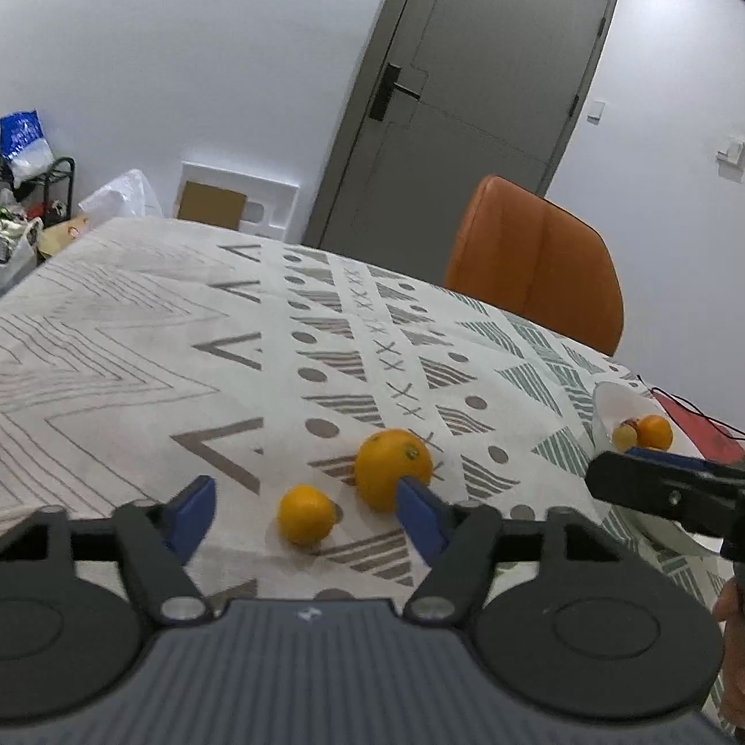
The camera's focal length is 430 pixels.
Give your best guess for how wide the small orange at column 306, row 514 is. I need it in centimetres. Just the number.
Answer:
2.5
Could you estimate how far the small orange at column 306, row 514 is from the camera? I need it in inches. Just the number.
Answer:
6.7
